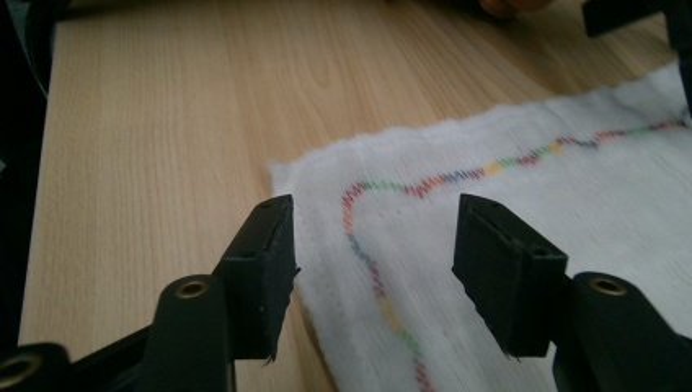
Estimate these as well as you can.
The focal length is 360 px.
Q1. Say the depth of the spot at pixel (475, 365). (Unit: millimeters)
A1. approx. 120 mm

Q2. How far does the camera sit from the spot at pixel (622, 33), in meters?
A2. approx. 0.220 m

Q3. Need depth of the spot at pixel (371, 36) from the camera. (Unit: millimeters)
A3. approx. 201 mm

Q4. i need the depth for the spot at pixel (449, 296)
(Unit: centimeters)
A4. approx. 13.1 cm

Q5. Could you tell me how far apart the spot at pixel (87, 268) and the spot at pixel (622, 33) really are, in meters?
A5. approx. 0.309 m

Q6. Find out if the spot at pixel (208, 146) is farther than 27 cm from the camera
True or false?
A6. false

